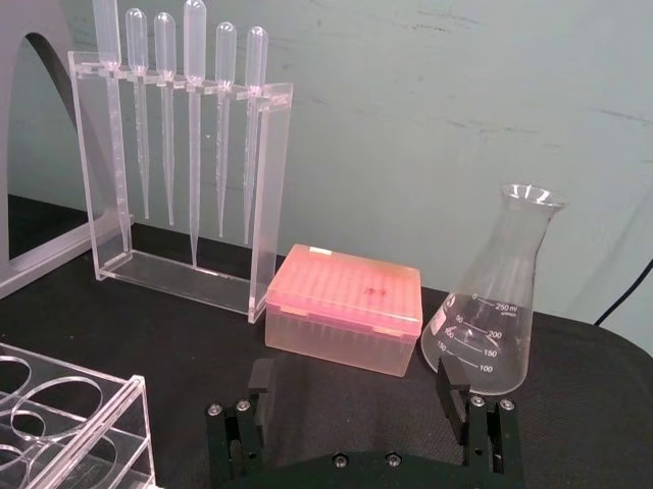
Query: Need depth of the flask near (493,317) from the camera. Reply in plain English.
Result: Estimated at 29.3 centimetres.
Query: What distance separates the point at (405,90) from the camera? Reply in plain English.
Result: 64.6 centimetres from the camera.
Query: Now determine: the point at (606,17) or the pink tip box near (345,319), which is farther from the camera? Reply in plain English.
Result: The point at (606,17) sits farther back.
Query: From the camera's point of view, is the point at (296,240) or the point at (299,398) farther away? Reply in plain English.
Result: The point at (296,240) is more distant.
